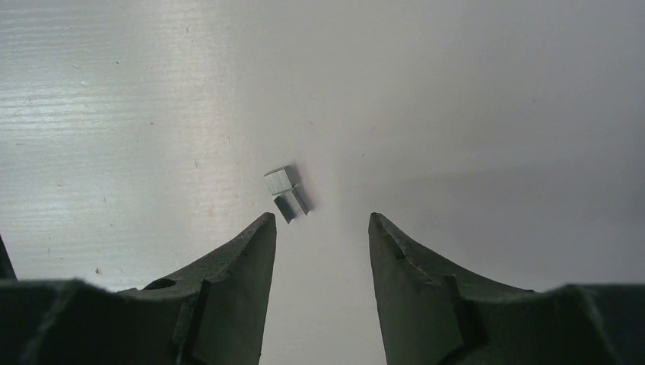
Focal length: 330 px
Q1. between the staples @ (279, 182) and the spot at (236, 277) which is further from camera
Reply in plain English.
A1. The farther one is the staples @ (279, 182).

Q2. between the spot at (39, 100) and the spot at (490, 116) which is further from camera
Reply in plain English.
A2. The farther one is the spot at (39, 100).

Q3. Where along the depth axis is the spot at (220, 93), counting from the camera? Reply in plain English.
A3. I'd say 180 millimeters.

Q4. How far is the spot at (590, 219) from me, looking through this camera? Reply in plain English.
A4. 172 millimeters or so.

